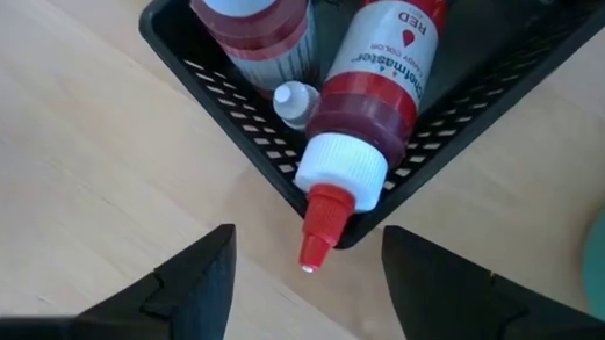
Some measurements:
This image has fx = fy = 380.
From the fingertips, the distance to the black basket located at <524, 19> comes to 14.5 centimeters.
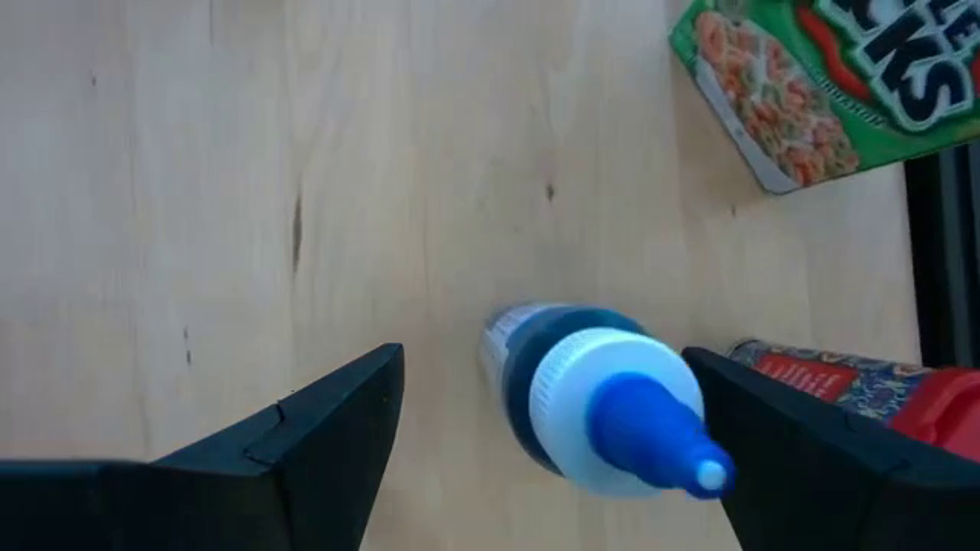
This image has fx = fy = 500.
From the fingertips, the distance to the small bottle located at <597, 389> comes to 3.2 centimeters.
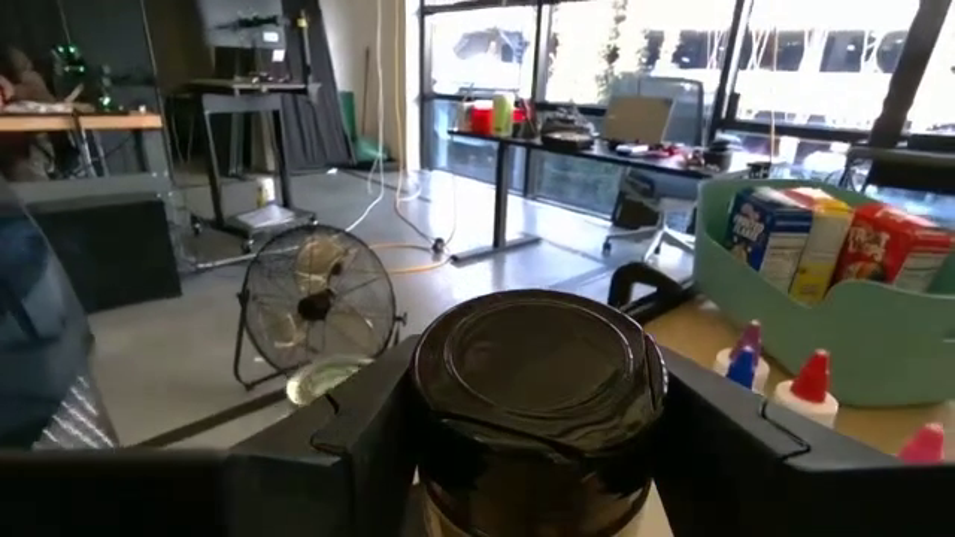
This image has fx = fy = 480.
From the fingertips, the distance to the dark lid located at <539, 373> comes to 2.5 centimeters.
